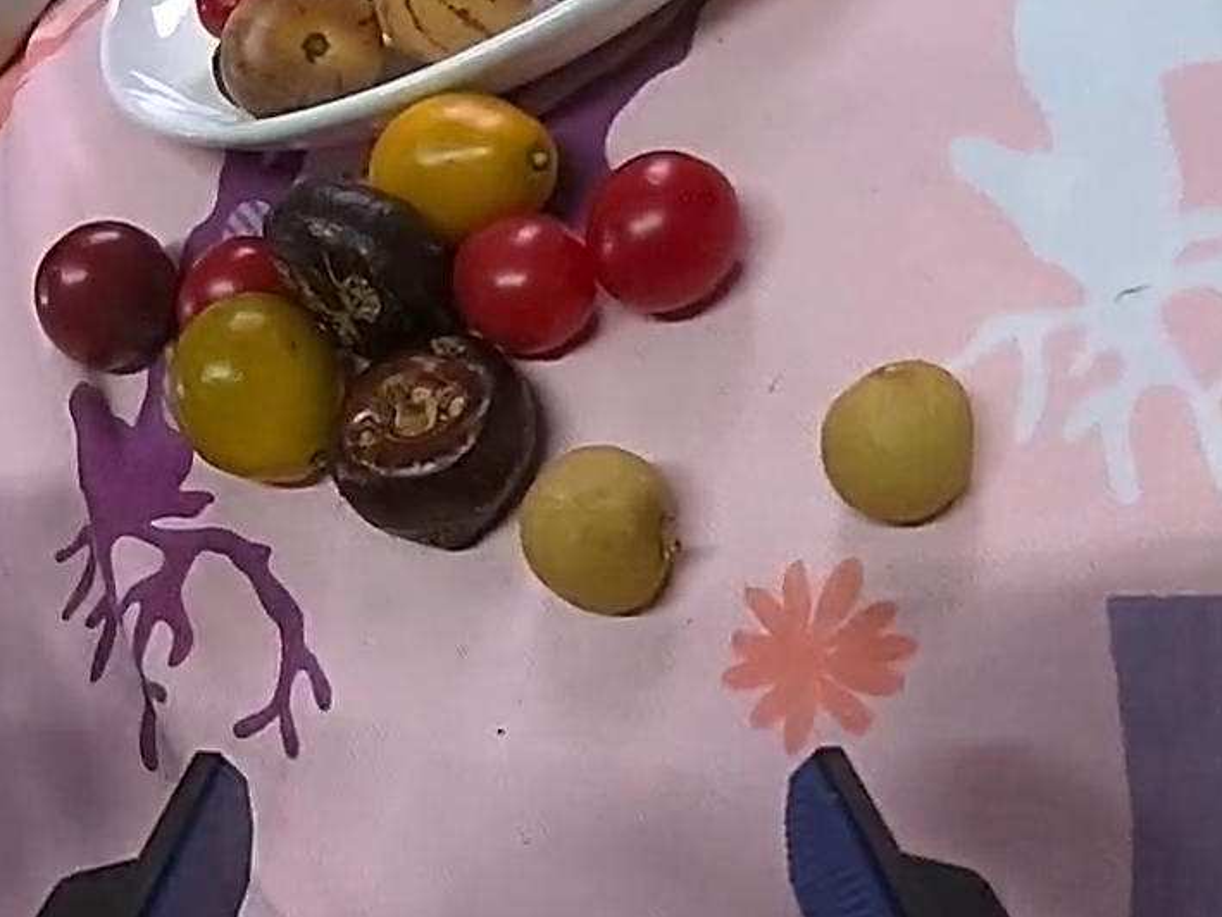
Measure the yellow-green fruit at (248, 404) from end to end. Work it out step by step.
Real size: about 3.9 cm
Edges: (229, 473), (279, 296)
Apparent size = sqrt((279 - 229)^2 + (473 - 296)^2) = 184 px
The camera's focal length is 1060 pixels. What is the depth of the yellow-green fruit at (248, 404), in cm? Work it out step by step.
Distance = focal length * real size / apparent size = 1060 * 3.9 / 184 = 22.5 cm
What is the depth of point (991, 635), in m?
0.161
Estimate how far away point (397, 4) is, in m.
0.238
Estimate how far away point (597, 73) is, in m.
0.246
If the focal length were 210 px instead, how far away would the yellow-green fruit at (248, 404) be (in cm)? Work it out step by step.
Distance = focal length * real size / apparent size = 210 * 3.9 / 184 = 4.5 cm
